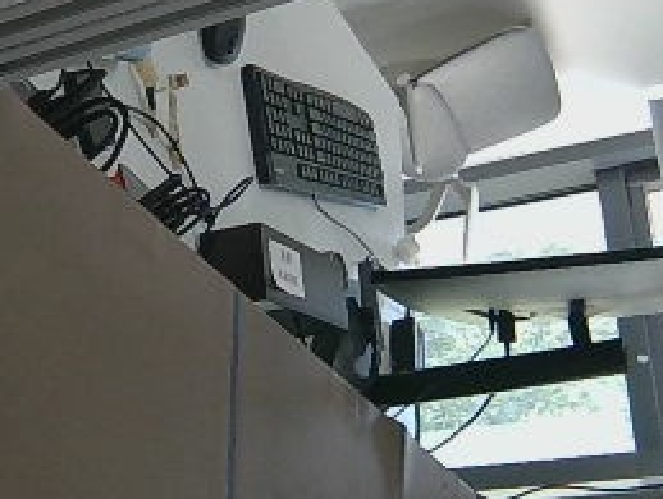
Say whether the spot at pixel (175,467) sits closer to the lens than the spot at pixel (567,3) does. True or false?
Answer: True.
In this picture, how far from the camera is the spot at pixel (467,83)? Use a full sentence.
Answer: Along the camera's viewing axis, the spot at pixel (467,83) is 275 centimeters out.
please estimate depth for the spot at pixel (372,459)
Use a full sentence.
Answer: The distance between the lens and the spot at pixel (372,459) is 126 centimeters.
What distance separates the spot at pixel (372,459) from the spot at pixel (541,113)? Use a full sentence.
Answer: The segment joining the spot at pixel (372,459) and the spot at pixel (541,113) has a length of 176 centimeters.
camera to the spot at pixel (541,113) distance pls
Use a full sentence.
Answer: Looking through the camera, the spot at pixel (541,113) is about 288 centimeters away.
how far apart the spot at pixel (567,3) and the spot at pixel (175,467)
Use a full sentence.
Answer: Measured point to point, the spot at pixel (567,3) and the spot at pixel (175,467) are 206 centimeters apart.
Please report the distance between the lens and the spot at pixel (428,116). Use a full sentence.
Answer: The camera sees the spot at pixel (428,116) at a depth of 277 centimeters.
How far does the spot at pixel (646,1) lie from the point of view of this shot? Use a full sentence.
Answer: The distance from the camera to the spot at pixel (646,1) is 271 centimeters.
